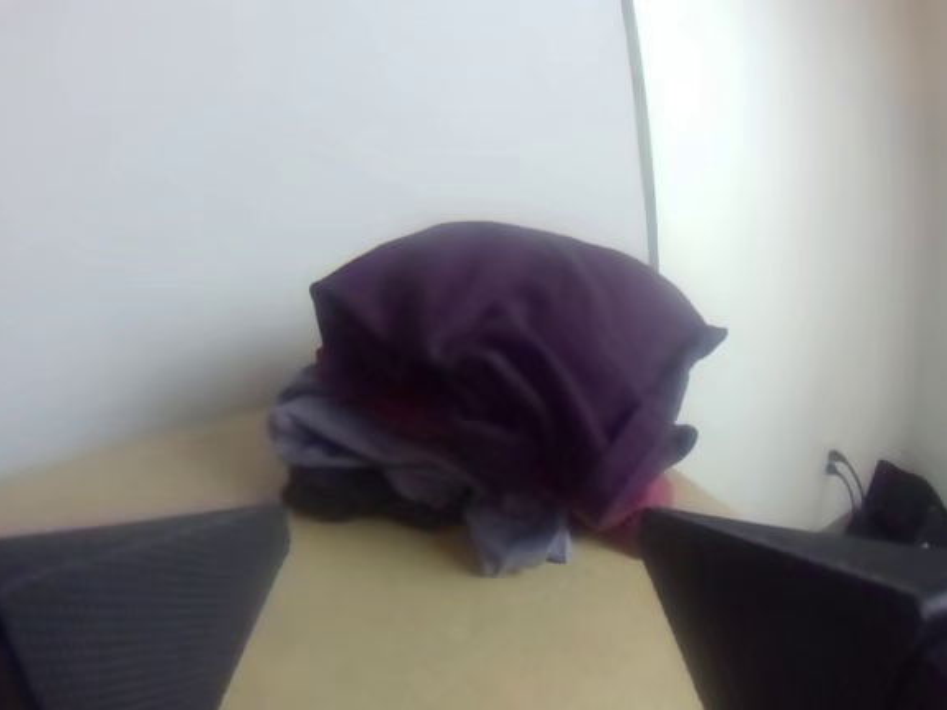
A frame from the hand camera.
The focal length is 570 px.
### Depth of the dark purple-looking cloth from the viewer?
about 27.1 centimetres

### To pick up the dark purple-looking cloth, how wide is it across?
about 20.1 centimetres

